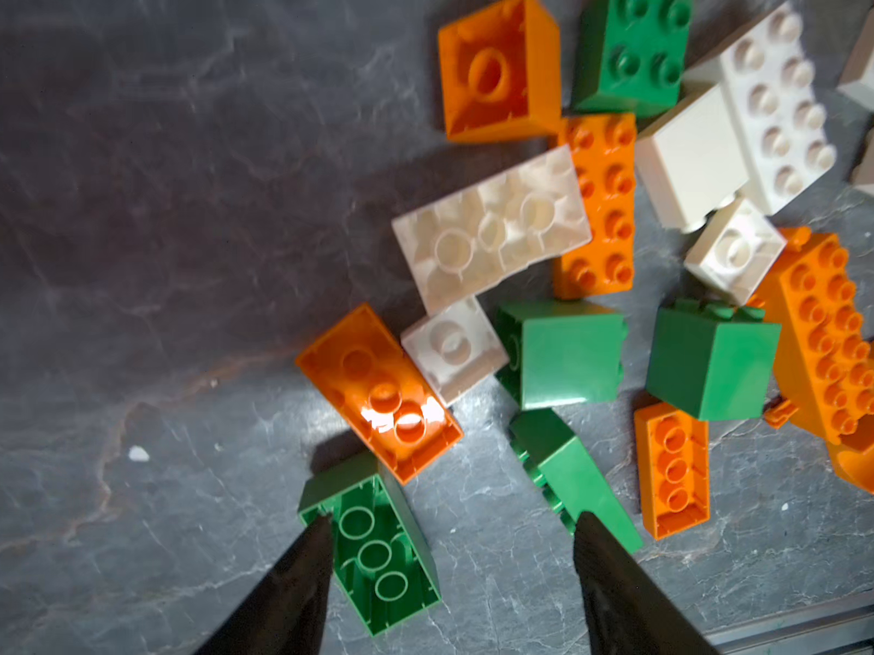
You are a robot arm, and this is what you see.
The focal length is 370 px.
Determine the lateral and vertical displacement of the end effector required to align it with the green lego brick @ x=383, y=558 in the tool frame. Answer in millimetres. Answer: 28 left, 54 down
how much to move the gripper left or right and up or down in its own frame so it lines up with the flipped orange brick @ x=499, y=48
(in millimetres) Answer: 14 right, 108 up
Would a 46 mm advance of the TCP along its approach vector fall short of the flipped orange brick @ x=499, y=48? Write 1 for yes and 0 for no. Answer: 1
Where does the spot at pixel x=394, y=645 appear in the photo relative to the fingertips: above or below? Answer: below
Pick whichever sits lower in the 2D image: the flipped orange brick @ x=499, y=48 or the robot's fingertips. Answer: the robot's fingertips
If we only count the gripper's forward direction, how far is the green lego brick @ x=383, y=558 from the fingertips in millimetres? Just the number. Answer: 28
